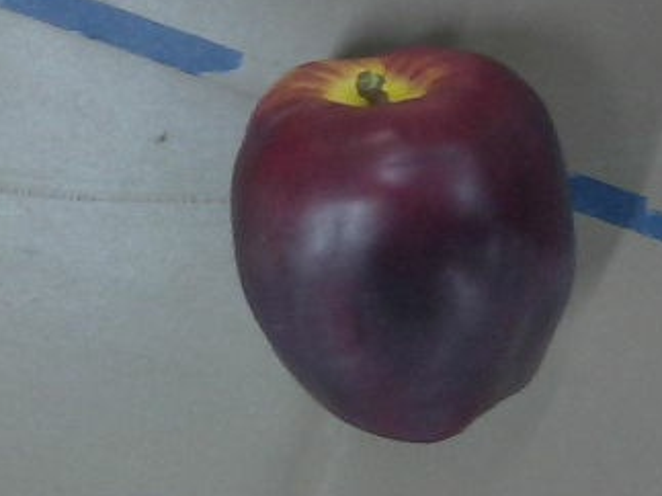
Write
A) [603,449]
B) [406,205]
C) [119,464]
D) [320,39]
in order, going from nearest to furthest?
[406,205] → [320,39] → [603,449] → [119,464]

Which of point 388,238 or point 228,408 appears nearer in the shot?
point 388,238

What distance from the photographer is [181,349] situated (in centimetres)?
27.4

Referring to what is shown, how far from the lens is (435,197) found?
186 mm

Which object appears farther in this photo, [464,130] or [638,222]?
[638,222]

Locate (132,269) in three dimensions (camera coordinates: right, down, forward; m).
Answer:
(-0.054, 0.006, 0.265)

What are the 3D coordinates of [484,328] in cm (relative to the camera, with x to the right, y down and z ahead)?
(3.2, 1.7, 19.6)

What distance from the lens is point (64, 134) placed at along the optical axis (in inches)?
9.92

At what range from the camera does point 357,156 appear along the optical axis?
0.614 ft

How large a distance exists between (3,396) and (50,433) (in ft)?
0.06

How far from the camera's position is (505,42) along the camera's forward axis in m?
0.23

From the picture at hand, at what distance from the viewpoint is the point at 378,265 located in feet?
0.62

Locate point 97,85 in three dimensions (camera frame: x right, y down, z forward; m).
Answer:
(-0.059, -0.042, 0.245)

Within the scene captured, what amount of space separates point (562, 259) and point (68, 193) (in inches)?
5.23

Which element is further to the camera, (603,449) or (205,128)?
(603,449)

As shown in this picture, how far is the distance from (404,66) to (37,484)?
0.18 meters

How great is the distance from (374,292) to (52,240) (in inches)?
4.41

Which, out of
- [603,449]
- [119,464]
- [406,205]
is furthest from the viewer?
[119,464]

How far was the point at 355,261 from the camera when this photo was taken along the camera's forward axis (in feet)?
0.62

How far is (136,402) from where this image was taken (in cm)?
28.3

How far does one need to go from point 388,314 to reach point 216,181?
7.8 centimetres

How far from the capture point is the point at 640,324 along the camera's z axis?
9.93 inches
